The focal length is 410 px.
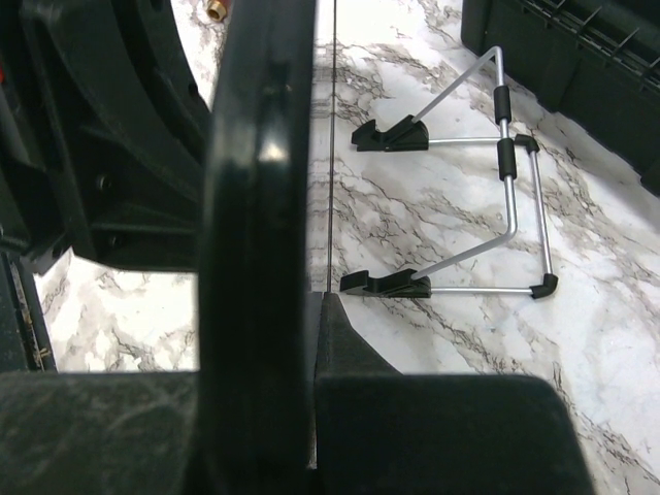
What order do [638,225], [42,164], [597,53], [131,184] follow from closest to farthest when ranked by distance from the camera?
[42,164] < [131,184] < [597,53] < [638,225]

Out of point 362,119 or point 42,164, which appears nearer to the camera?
point 42,164

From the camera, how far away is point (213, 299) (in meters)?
0.050

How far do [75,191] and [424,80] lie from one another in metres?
0.387

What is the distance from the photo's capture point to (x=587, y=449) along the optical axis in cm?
27.7

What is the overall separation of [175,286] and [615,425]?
37.3 centimetres

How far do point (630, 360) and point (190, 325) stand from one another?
35.5 cm

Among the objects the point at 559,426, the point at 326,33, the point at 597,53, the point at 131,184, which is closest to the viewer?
the point at 559,426

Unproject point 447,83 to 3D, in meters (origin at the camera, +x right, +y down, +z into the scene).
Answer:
(0.121, -0.177, 0.426)

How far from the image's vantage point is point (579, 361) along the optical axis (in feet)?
0.980

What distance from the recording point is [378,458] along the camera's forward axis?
3.6 cm

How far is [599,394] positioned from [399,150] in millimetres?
264

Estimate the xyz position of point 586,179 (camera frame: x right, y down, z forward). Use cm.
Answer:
(22.4, -6.2, 35.4)

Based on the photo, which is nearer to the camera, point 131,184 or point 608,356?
point 131,184

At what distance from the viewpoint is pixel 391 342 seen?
32.9 centimetres

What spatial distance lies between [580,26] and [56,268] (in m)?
0.516

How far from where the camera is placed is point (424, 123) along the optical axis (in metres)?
0.410

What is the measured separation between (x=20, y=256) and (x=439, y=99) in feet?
1.192

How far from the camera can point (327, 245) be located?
374 mm

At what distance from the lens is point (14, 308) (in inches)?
16.08

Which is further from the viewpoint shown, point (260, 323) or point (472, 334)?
point (472, 334)

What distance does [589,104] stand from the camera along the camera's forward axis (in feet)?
1.122

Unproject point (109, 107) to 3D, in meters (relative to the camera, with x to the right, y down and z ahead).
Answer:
(-0.064, -0.041, 0.115)
